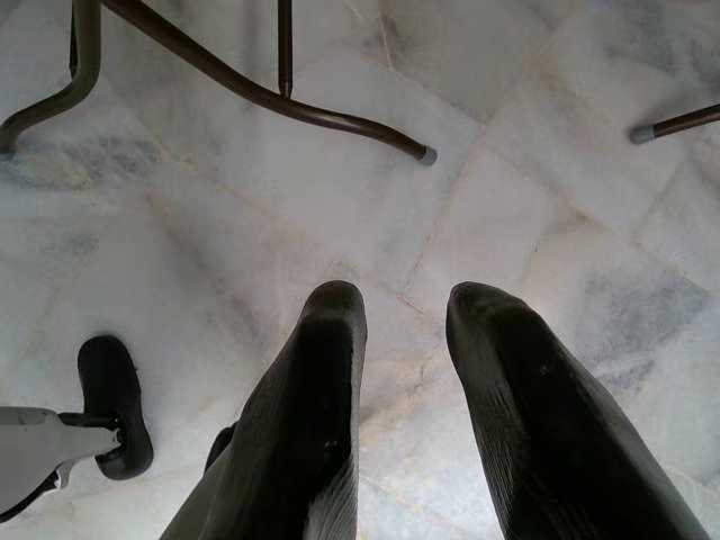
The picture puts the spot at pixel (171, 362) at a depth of 0.656m.
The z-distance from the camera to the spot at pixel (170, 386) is 0.652m.
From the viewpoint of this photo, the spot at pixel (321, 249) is 0.682m away.
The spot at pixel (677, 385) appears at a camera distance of 0.673m.
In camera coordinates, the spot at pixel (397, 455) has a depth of 0.644m.
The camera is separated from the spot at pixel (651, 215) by 0.699m.
